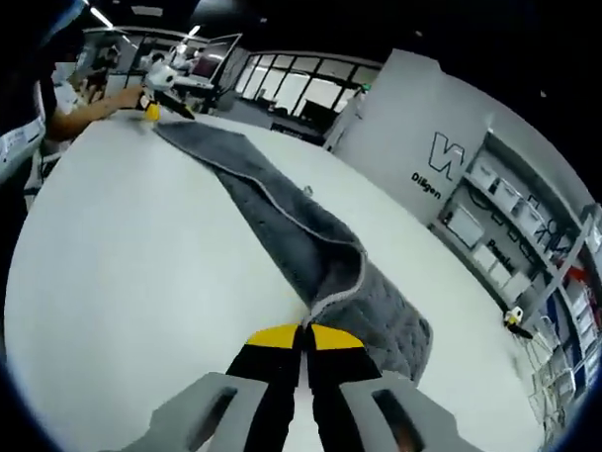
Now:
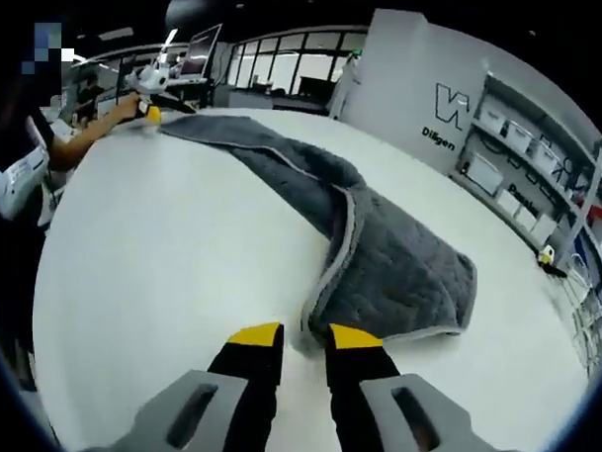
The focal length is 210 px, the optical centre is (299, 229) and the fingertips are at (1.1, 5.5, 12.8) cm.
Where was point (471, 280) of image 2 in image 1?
[426, 345]
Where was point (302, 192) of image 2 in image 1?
[280, 235]
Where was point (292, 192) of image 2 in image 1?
[268, 234]
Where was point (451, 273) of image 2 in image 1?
[409, 336]
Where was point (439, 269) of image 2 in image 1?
[398, 331]
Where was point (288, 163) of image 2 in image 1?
[271, 201]
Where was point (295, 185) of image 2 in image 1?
[273, 227]
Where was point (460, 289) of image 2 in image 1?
[413, 355]
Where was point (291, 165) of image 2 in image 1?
[274, 204]
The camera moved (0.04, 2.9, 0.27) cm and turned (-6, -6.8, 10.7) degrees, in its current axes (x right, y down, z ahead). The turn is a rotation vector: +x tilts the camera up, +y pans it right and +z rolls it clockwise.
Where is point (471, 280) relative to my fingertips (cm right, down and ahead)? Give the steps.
Match in image 1: (426, 345)
Lens distortion: too large to triangulate
Depth by eye: about 17.7 cm
Right of the camera: about 19.9 cm
Down from the camera: about 5.9 cm
Offset = (right, down, depth) - fingertips = (19.9, 5.9, 17.7) - (1.1, 5.5, 12.8) = (18.8, 0.4, 4.9) cm
Between the fingers? no
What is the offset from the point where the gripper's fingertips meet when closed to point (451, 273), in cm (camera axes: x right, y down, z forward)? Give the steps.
Match in image 1: (409, 336)
Lens distortion: too large to triangulate
Depth by eye: about 19.5 cm
Right of the camera: about 17.9 cm
Down from the camera: about 5.1 cm
Offset = (right, down, depth) - fingertips = (17.9, 5.1, 19.5) - (1.1, 5.5, 12.8) = (16.8, -0.4, 6.7) cm
Between the fingers? no
